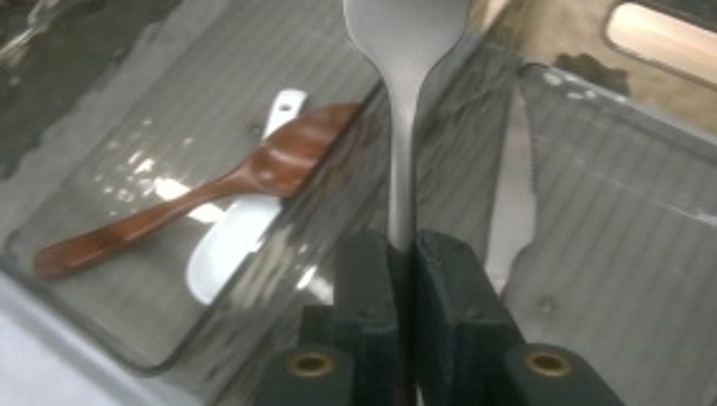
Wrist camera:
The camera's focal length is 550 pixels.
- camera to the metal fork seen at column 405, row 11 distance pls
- 12.5 cm
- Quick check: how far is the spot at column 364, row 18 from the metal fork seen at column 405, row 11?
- 0.9 cm
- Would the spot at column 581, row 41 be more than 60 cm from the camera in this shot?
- nope
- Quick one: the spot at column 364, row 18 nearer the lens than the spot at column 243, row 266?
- yep
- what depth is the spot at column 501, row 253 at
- 26.6 cm
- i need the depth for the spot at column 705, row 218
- 27.1 cm
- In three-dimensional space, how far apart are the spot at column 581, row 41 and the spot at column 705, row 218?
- 10.9 cm
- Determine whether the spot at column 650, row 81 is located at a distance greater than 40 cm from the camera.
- nope
